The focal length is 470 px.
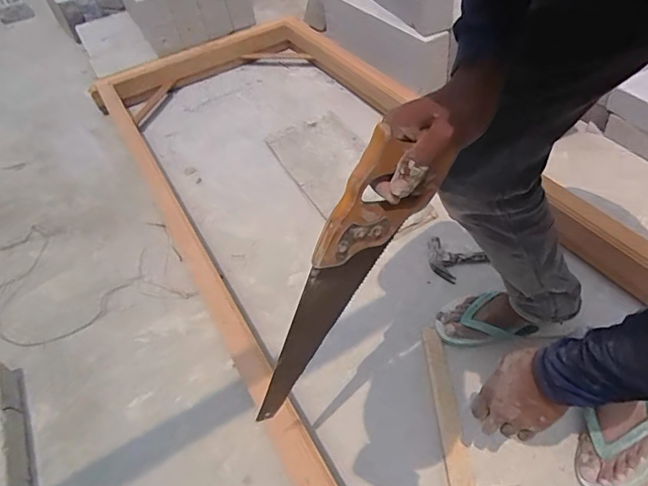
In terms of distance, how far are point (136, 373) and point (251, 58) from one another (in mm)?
1224

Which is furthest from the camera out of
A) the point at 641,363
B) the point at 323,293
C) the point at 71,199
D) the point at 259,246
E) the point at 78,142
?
the point at 78,142

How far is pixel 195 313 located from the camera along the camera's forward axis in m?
1.05

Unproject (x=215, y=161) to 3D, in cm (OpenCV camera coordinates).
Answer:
(-32.1, -24.6, 143.2)

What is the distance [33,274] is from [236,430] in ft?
2.27

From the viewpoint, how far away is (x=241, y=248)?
3.782ft

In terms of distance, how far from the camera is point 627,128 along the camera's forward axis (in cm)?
116.8

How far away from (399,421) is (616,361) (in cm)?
53.1

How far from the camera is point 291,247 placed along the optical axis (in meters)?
1.16

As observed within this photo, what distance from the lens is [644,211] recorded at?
1065mm

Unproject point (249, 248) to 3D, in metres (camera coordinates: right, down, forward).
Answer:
(-0.178, 0.014, 1.155)

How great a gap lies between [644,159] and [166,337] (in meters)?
1.24

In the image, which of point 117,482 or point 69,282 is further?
point 69,282

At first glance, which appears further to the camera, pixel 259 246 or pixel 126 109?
pixel 126 109

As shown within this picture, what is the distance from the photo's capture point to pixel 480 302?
2.948 ft

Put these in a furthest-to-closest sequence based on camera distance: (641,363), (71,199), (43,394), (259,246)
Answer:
(71,199)
(259,246)
(43,394)
(641,363)

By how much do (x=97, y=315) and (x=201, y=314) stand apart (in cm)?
24.2

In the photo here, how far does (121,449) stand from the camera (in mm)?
888

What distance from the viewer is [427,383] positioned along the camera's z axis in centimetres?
86.9

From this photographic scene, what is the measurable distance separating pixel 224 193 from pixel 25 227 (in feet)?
1.71

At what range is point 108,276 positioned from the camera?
1171mm

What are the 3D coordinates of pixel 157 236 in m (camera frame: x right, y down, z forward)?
(-0.428, -0.018, 1.247)
